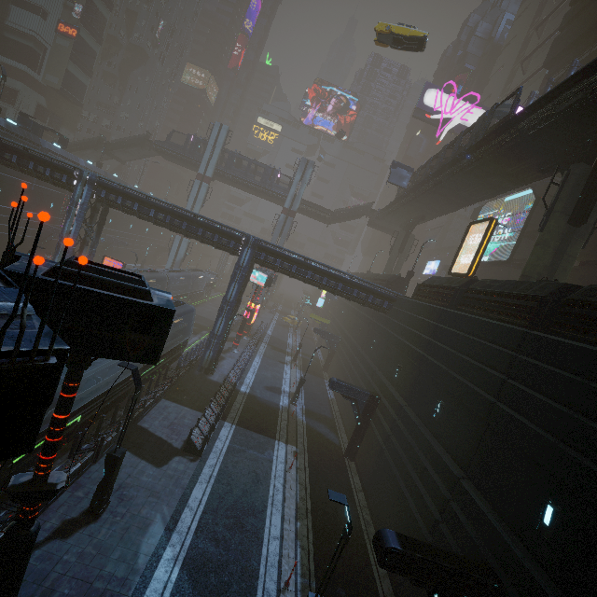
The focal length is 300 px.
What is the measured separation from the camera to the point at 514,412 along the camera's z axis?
10031 millimetres

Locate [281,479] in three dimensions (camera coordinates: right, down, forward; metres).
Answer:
(-0.94, 9.88, 16.25)

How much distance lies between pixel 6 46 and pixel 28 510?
235 feet

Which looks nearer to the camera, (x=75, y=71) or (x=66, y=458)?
(x=66, y=458)

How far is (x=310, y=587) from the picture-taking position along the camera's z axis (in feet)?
36.9

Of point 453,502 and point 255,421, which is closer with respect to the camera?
point 453,502

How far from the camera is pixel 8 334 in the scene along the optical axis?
115 inches

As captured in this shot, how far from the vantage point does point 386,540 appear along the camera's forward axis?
8.20 metres

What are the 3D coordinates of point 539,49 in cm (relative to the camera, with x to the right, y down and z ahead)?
(3986, -4109, 4934)

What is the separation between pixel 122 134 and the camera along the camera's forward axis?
218 ft

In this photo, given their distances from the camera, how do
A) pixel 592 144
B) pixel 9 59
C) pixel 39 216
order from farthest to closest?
pixel 9 59 → pixel 592 144 → pixel 39 216

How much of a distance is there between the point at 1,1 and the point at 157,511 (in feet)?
244

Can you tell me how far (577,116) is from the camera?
15.0m

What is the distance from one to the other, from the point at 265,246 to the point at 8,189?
29.5 m

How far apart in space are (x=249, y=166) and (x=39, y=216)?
161 ft

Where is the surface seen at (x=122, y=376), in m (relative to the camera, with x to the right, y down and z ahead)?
(-10.34, 4.58, 17.55)

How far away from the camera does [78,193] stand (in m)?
23.4

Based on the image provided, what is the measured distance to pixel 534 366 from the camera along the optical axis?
989 centimetres

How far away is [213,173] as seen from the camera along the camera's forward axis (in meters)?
46.1

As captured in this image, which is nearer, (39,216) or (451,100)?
(39,216)

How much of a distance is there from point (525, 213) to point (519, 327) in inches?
977

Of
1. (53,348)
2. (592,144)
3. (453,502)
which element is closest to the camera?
(53,348)

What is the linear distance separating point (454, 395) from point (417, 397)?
131 inches
